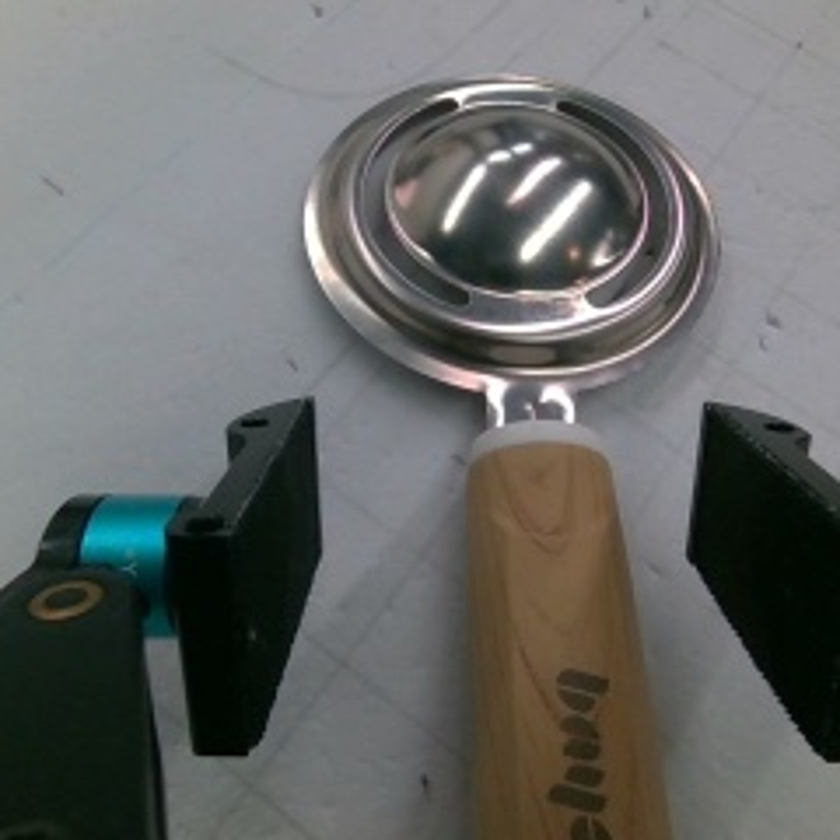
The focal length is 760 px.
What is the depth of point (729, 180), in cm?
14.9
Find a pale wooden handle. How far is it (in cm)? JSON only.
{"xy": [572, 782], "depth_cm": 8.6}
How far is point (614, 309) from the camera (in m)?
0.128
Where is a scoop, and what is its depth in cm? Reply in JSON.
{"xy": [512, 236], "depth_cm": 13.1}
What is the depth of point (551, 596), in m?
0.096
